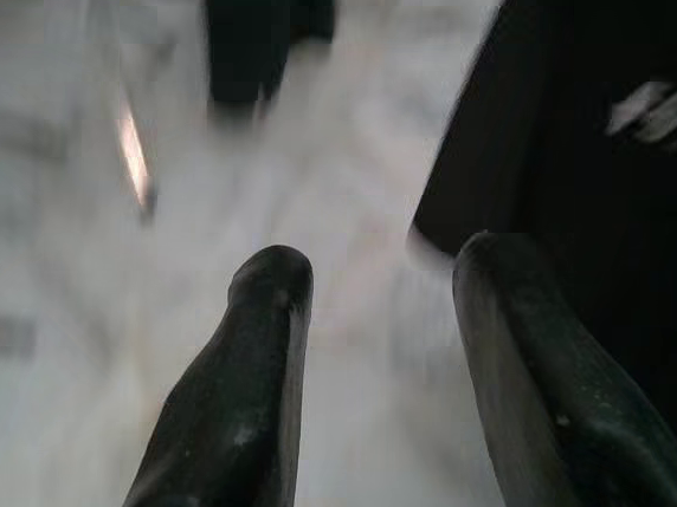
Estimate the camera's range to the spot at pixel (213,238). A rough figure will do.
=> Seen from the camera, the spot at pixel (213,238) lies at a depth of 0.87 metres.
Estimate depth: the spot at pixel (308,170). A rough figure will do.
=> In camera coordinates, the spot at pixel (308,170) has a depth of 0.93 metres.
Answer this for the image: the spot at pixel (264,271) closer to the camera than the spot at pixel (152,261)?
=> Yes.
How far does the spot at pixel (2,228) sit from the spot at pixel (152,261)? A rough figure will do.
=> The distance of the spot at pixel (152,261) from the spot at pixel (2,228) is about 0.29 metres.
